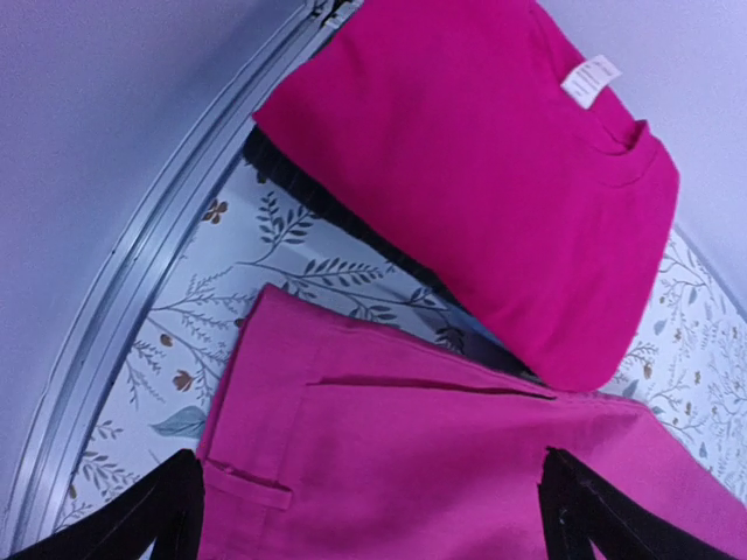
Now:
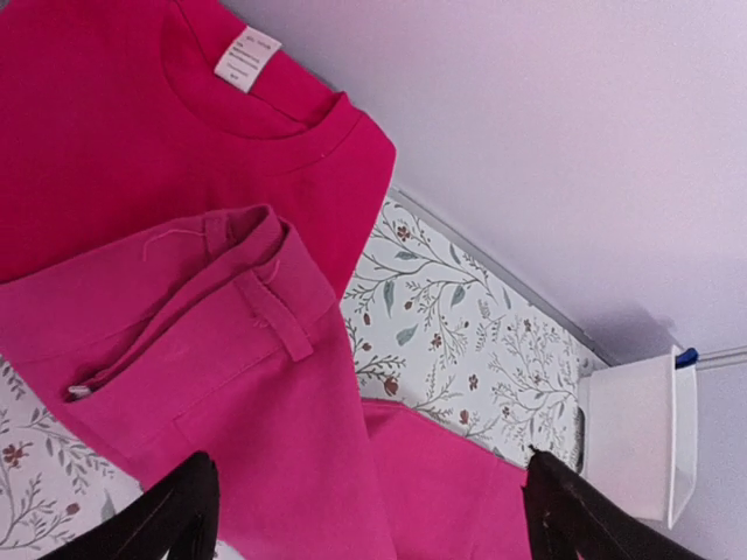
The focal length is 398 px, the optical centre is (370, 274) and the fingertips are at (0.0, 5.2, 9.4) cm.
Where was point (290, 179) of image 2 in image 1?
[621, 192]
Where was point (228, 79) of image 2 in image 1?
[572, 95]
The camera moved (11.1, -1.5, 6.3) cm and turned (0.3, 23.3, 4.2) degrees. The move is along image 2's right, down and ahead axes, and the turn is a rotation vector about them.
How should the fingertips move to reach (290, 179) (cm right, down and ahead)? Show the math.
Same point in image 1: (621, 192)
Lens distortion: too large to triangulate
Estimated depth ≈ 22.5 cm
Right of the camera ≈ -4.7 cm
Down from the camera ≈ -5.6 cm
From the fingertips = (right, down, depth) − fingertips = (-4.7, -5.6, 22.5) − (0.0, 5.2, 9.4) = (-4.7, -10.8, 13.1) cm
Would the fingertips close on that exact spot? no
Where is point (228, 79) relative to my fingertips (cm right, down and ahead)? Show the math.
Same point in image 1: (572, 95)
Lens distortion: too large to triangulate
Estimated depth ≈ 20.1 cm
Right of the camera ≈ -8.2 cm
Down from the camera ≈ -11.2 cm
From the fingertips = (right, down, depth) − fingertips = (-8.2, -11.2, 20.1) − (0.0, 5.2, 9.4) = (-8.2, -16.4, 10.7) cm
Would the fingertips close on that exact spot? no
